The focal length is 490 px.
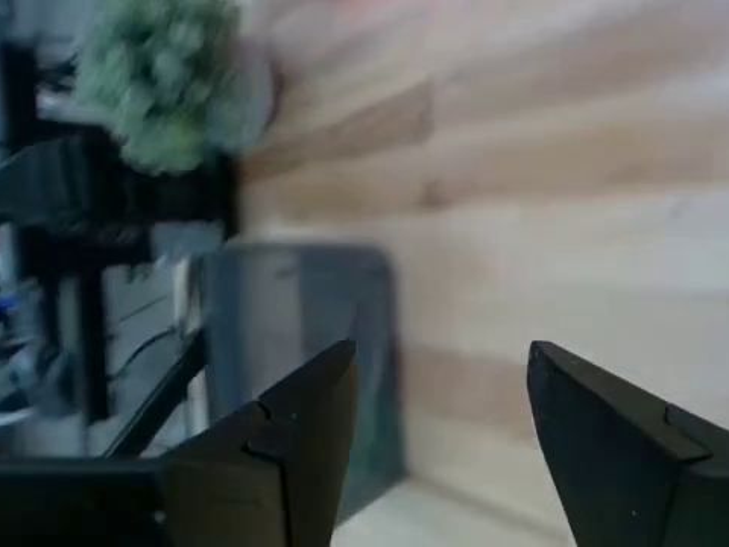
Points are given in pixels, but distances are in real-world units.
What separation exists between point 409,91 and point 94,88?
0.238 metres

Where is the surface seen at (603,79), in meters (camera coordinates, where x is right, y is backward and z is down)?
(0.112, -0.225, -0.091)

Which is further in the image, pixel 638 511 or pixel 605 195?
pixel 605 195

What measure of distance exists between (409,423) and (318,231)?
0.563 ft

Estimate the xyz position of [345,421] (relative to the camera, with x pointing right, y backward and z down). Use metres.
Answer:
(-0.003, -0.092, 0.028)

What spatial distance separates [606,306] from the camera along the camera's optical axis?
23.3cm

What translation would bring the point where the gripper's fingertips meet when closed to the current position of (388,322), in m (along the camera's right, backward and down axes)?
(-0.001, -0.240, 0.015)

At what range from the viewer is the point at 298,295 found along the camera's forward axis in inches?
17.39

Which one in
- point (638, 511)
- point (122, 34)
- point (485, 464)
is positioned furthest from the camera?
point (122, 34)

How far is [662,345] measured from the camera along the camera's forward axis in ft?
0.702

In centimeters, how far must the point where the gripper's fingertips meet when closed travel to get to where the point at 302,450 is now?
4.9

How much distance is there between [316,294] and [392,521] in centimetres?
18.8

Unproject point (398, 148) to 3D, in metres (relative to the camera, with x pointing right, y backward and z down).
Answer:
(0.024, -0.335, -0.085)

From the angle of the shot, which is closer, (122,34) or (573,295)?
(573,295)

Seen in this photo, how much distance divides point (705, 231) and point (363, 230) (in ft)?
0.743

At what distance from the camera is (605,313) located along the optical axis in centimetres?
23.4

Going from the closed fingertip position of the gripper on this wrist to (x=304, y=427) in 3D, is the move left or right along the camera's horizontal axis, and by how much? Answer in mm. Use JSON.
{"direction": "left", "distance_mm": 26}

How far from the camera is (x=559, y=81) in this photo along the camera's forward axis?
0.242m

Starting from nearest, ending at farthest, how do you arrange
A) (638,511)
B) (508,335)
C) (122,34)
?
(638,511) → (508,335) → (122,34)

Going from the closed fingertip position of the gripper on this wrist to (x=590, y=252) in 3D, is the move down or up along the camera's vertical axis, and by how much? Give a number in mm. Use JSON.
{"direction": "up", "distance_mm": 29}

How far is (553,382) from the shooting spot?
89 millimetres

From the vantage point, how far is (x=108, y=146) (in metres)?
0.451

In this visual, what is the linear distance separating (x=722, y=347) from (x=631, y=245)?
0.187ft

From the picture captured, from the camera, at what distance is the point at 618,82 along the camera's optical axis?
219 millimetres

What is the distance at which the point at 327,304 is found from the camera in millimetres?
406

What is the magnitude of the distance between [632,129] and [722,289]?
0.262 ft

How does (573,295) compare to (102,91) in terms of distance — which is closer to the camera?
(573,295)
